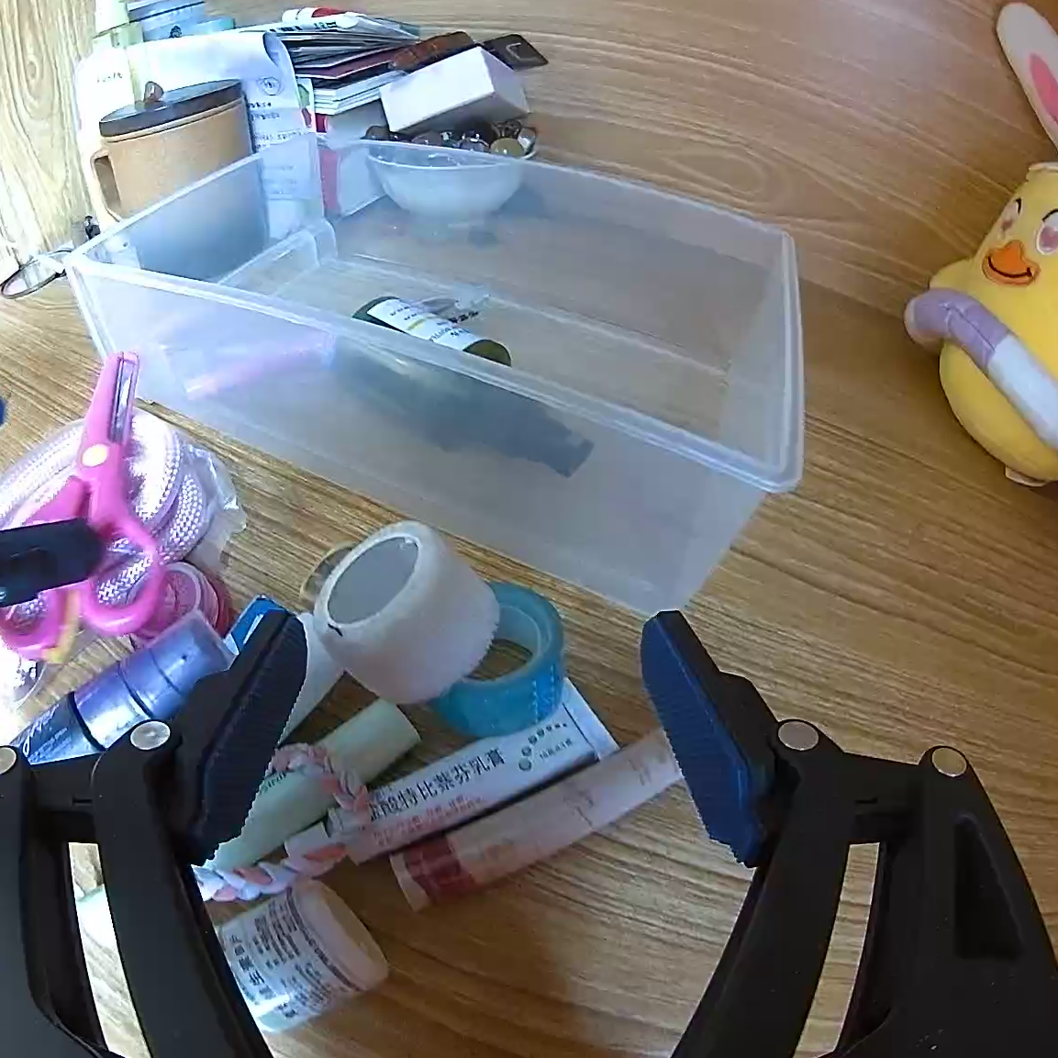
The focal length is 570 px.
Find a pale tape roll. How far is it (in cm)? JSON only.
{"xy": [406, 617], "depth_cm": 11.5}
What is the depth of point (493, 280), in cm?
29.0
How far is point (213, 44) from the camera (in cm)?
23.7
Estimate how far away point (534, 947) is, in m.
0.103
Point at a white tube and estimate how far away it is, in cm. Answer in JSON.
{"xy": [498, 845], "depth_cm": 11.1}
